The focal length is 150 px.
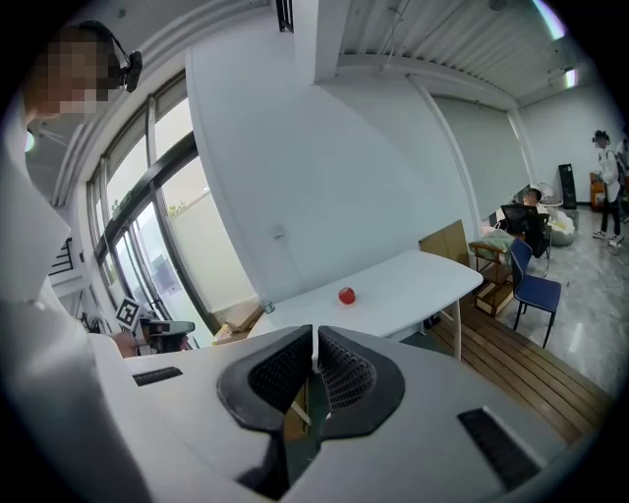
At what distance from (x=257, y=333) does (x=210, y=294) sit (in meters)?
1.103

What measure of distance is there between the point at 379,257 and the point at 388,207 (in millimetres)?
402

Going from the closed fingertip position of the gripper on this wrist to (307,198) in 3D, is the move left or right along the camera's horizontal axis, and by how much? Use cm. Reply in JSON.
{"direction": "left", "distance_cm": 6.7}

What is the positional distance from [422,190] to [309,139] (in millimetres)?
1021

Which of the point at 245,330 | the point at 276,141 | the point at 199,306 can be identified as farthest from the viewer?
the point at 199,306

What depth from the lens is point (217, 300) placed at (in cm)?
144.6

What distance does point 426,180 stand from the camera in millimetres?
1056

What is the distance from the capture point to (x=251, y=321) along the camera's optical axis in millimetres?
930

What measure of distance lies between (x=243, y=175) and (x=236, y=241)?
1.665 ft

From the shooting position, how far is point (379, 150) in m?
1.010

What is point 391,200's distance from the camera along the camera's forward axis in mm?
1070

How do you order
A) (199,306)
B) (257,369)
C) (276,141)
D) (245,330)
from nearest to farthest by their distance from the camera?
(257,369), (245,330), (276,141), (199,306)

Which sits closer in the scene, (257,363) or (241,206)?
(257,363)

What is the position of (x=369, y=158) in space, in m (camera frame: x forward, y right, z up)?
(1.017, 0.404, 0.734)

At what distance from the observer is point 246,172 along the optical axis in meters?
0.990

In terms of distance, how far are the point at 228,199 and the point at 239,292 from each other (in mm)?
929

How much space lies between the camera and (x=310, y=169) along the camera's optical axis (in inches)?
39.80

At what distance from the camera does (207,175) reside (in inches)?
37.59

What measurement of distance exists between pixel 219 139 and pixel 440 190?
1.987 metres

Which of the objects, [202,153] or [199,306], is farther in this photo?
[199,306]

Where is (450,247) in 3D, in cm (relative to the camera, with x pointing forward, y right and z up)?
(111.3, 124.1, 4.9)

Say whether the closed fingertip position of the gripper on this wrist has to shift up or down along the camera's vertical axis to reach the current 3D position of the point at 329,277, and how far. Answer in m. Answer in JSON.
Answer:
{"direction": "down", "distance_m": 0.140}

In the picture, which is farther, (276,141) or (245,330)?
(276,141)

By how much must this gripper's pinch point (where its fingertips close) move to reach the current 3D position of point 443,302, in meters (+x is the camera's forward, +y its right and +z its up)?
(0.305, 0.446, -0.120)

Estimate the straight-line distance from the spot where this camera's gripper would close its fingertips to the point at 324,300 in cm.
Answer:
75.7

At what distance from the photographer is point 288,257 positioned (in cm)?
108.9

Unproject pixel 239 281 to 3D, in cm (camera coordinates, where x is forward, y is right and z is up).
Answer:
(140.3, -79.7, -29.8)
